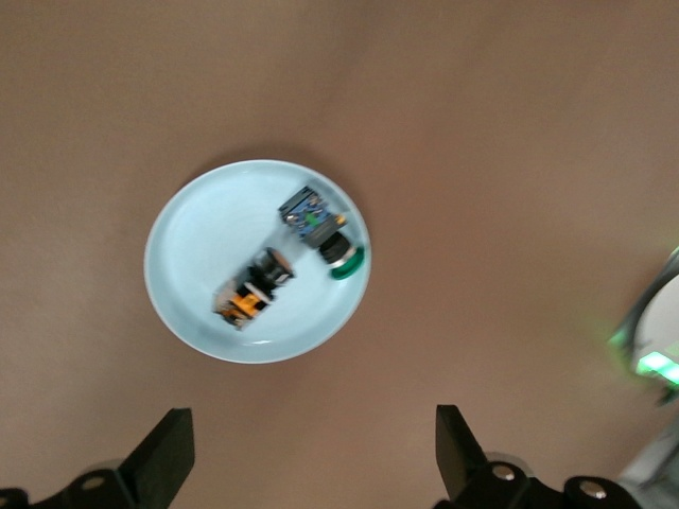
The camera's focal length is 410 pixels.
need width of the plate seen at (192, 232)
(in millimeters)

187 millimeters

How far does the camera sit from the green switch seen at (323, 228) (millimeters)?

335 millimeters

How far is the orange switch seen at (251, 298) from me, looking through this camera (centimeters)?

33.1 centimeters

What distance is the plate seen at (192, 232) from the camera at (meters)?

0.337 meters

